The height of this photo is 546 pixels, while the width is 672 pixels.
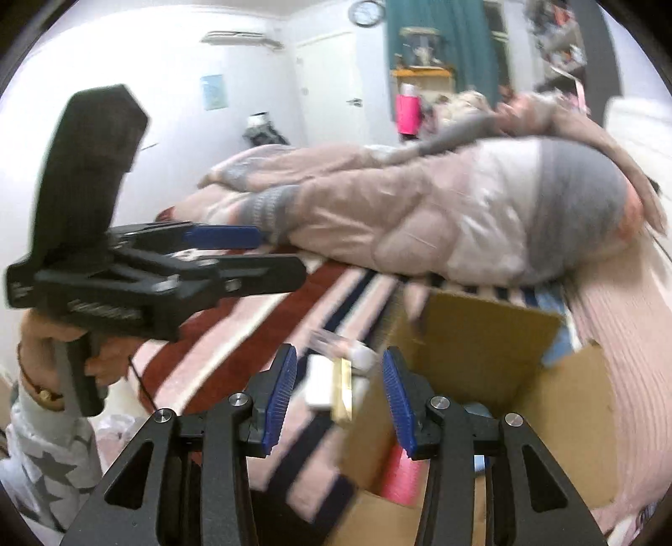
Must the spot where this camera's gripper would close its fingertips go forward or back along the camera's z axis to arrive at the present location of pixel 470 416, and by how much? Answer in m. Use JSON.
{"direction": "back", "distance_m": 0.057}

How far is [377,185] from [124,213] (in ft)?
6.94

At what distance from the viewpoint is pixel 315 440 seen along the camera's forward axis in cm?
27.2

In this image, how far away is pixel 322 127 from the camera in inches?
117.46

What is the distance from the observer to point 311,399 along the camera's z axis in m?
0.31

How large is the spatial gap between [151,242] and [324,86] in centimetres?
352.1

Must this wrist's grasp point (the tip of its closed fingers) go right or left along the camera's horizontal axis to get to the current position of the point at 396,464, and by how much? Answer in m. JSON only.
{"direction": "right", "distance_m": 0.058}

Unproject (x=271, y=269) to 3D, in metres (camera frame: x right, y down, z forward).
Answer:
(-0.030, -0.008, 0.117)

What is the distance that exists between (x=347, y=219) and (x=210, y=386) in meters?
0.41

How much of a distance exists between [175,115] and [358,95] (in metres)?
2.09

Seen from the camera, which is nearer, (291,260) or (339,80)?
(291,260)

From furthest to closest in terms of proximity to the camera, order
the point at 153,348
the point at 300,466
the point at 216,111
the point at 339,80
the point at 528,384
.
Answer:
the point at 339,80
the point at 216,111
the point at 153,348
the point at 300,466
the point at 528,384

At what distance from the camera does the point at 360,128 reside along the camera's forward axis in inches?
109.48

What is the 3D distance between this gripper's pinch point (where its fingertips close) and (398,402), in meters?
0.05

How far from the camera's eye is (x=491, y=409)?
242 mm

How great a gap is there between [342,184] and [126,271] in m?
0.48

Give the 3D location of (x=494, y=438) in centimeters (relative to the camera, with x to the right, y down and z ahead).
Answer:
(5.1, 4.8, 6.0)

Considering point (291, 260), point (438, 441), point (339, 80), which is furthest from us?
point (339, 80)

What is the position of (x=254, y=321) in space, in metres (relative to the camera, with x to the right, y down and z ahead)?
(-0.148, 0.064, 0.452)

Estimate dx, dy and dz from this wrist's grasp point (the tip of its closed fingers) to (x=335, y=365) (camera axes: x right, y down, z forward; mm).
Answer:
(-2, 73, 216)

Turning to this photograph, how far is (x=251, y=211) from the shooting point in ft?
1.91

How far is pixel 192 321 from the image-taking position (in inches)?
18.37

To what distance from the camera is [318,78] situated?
2.53 m

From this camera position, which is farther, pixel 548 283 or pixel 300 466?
pixel 548 283

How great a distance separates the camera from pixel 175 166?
70.94 inches

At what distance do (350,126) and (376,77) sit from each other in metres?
0.76

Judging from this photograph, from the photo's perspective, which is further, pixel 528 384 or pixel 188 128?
pixel 188 128
